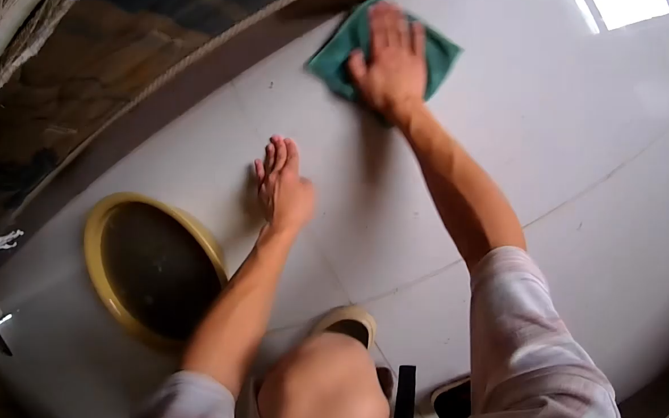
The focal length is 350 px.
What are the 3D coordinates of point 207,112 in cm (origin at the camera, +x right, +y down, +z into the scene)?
(-22.6, -16.6, 56.9)

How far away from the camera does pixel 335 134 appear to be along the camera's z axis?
54.4cm

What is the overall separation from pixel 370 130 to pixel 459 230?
0.233m

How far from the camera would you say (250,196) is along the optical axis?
602 mm

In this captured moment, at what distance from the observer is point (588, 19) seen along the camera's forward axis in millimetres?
1975

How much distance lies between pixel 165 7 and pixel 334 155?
39.9 cm

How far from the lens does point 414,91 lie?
474mm

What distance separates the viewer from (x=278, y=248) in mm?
446

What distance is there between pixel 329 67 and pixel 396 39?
0.115 meters

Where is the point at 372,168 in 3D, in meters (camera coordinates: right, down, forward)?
(0.061, -0.065, 0.557)

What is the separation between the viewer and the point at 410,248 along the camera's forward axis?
1.928 feet

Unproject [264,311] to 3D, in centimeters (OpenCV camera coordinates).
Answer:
(-8.0, 12.3, 39.3)

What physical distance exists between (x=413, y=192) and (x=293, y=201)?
20.2cm

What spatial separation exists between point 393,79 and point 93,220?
59.3 centimetres

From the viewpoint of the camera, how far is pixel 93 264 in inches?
22.99

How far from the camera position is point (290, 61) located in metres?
0.523

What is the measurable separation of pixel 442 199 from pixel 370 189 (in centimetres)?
18.2

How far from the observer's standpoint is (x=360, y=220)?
588mm
